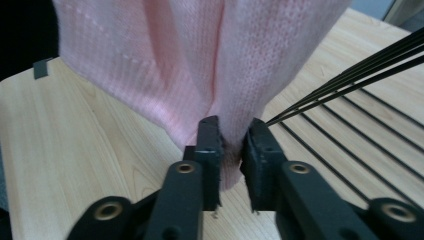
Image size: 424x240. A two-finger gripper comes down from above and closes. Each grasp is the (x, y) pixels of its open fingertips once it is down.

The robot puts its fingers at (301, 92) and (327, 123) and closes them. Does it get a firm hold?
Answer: Yes

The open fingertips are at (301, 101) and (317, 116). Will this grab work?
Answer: Yes

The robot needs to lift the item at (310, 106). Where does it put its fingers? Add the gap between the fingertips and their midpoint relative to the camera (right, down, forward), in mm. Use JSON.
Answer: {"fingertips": [[302, 96], [319, 119]], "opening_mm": 40, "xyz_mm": [126, -15, 276]}

